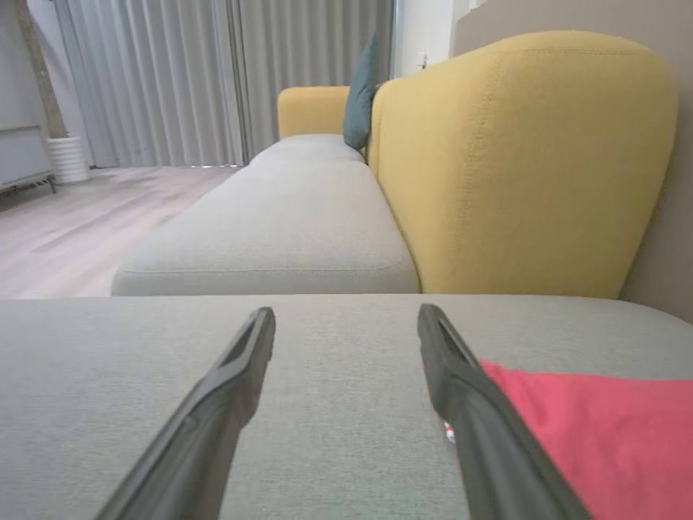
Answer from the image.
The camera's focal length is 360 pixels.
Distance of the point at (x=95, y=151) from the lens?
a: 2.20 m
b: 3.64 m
b: 3.64 m
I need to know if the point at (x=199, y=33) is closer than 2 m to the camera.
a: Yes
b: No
b: No
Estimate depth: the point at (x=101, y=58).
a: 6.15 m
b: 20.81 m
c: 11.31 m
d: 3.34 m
d: 3.34 m
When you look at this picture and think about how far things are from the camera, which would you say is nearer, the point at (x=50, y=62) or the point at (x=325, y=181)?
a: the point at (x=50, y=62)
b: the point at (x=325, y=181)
b: the point at (x=325, y=181)
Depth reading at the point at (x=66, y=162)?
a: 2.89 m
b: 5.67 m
a: 2.89 m
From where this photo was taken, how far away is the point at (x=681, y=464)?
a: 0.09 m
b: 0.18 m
b: 0.18 m
